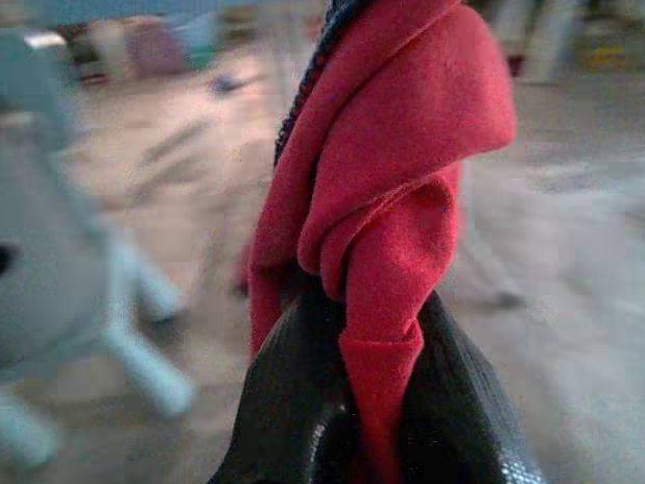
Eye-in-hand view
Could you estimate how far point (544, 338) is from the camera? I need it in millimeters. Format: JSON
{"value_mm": 867}
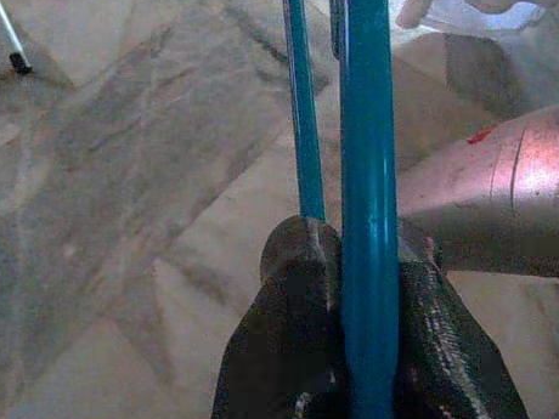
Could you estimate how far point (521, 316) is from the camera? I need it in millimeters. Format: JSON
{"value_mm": 855}
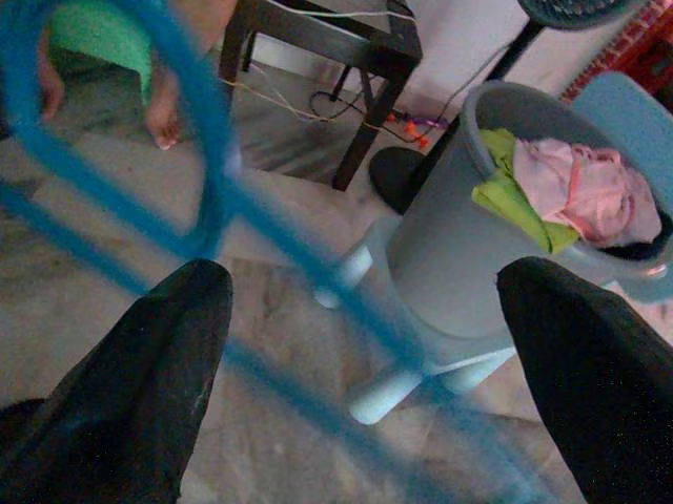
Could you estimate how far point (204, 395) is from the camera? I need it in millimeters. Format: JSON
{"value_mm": 84}
